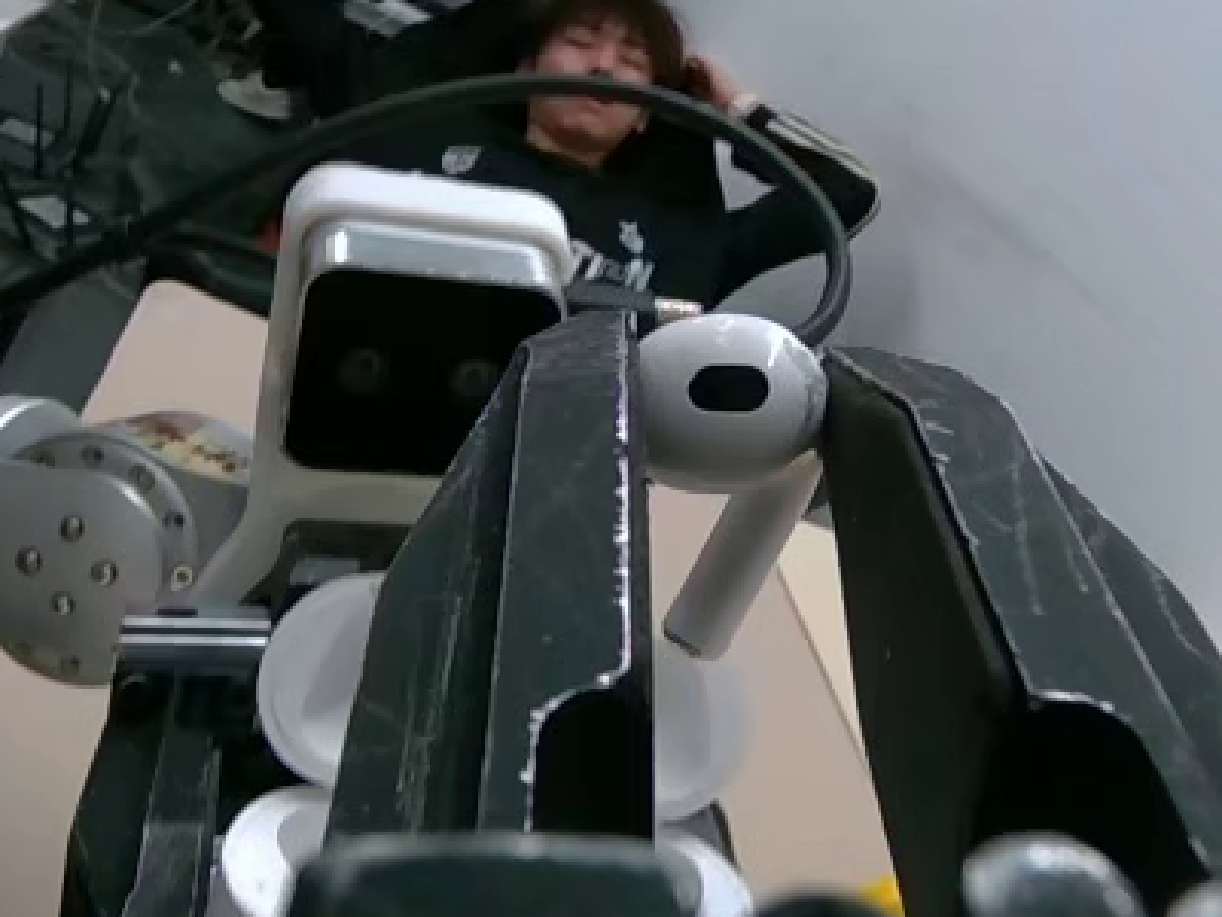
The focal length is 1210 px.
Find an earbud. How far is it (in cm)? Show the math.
Pixel: (732, 388)
Opposite edges: (734, 315), (734, 488)
Size in the image = 488 − 315 = 173 px
Physical size ≈ 1.5 cm
Depth = focal length × physical size / size in the image = 1210 × 1.5 / 173 = 10.5 cm
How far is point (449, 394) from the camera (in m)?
0.182
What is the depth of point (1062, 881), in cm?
4.9
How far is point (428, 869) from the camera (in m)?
0.046
